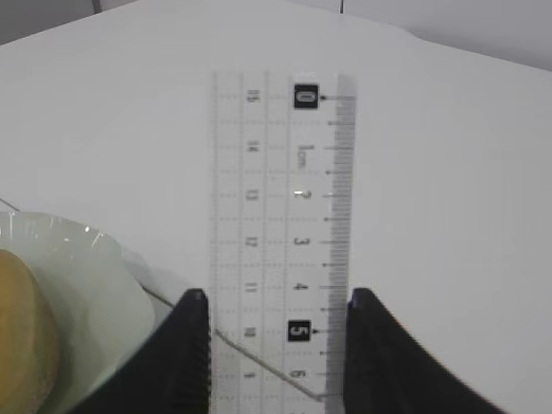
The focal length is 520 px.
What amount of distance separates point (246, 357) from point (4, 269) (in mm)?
227

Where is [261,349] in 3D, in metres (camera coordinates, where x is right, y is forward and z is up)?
(-0.003, 0.123, -0.034)

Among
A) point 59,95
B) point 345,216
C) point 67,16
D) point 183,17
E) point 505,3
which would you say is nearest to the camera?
point 345,216

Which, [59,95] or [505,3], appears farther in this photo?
[505,3]

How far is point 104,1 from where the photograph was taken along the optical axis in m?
1.12

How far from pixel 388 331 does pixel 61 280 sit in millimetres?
288

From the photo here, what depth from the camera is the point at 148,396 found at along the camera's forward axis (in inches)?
3.03

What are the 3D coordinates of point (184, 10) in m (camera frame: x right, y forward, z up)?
(-0.143, 0.813, 0.309)

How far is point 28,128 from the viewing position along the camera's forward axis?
536 mm

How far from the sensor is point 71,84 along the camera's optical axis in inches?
24.09

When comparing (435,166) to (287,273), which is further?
(435,166)

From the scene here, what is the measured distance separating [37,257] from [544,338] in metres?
0.33

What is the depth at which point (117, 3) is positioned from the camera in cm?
110.3

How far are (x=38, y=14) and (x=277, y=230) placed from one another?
1.09m

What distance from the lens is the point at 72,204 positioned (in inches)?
17.35

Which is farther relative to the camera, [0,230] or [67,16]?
[67,16]

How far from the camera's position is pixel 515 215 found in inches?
17.06

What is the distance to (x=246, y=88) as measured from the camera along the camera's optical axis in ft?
0.37

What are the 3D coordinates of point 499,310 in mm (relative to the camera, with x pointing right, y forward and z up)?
(152, 356, -70)

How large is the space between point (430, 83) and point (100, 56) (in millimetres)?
419

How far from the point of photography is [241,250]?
11.8 cm

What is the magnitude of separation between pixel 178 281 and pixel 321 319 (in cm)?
26.7

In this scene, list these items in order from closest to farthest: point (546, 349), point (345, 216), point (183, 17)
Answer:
point (345, 216) → point (546, 349) → point (183, 17)
